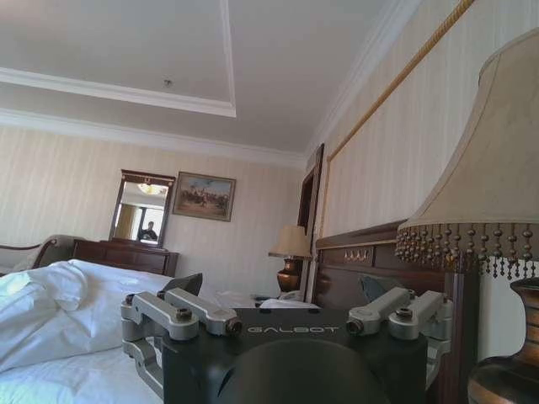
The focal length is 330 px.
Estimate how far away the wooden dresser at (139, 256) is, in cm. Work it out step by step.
True span ≈ 124.1 cm
Edge pixels: (74, 245), (177, 263)
Apparent span = √((177 - 74)² + (263 - 245)²) = 105 px
Depth = focal length · true span / apparent span = 330 · 124.1 / 105 = 390.0 cm
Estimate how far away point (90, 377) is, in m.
0.970
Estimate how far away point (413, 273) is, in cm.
121.1
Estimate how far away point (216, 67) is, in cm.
306.7
